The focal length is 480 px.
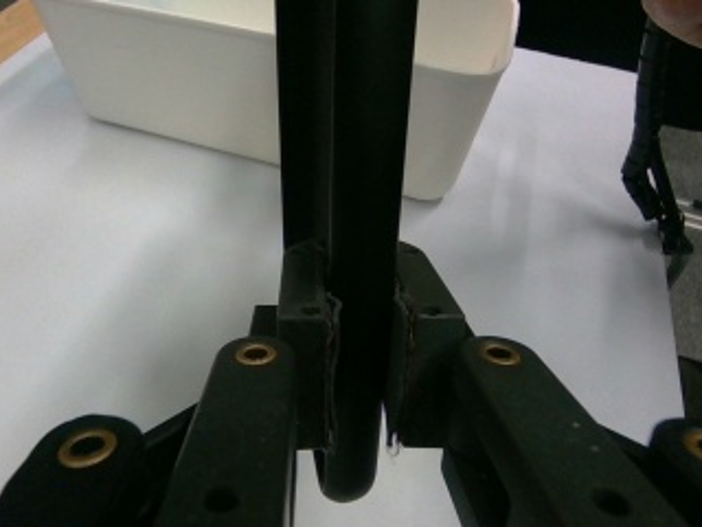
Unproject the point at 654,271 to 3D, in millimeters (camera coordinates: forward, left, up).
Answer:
(293, -175, -4)

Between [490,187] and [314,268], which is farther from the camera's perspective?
[490,187]

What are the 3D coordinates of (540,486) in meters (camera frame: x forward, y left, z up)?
(0.052, -0.020, -0.023)

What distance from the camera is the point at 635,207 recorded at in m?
0.33

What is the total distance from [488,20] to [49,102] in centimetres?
31.2

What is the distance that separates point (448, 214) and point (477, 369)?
0.792 ft

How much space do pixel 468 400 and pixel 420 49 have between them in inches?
11.73

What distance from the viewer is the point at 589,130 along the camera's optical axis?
1.216 ft

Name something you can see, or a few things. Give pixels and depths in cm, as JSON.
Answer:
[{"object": "black soft-plastic phone case", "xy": [356, 220], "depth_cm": 7.7}]

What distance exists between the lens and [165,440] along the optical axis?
69 mm

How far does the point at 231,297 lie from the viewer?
25.2 centimetres

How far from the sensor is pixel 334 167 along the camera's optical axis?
77 millimetres

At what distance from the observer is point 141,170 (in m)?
0.30

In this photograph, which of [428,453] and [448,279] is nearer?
[428,453]

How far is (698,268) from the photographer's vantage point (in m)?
1.18

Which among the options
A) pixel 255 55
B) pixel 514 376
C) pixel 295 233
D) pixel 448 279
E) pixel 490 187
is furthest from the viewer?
pixel 490 187

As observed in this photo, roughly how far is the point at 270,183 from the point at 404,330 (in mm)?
244

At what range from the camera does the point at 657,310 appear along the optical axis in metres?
0.28
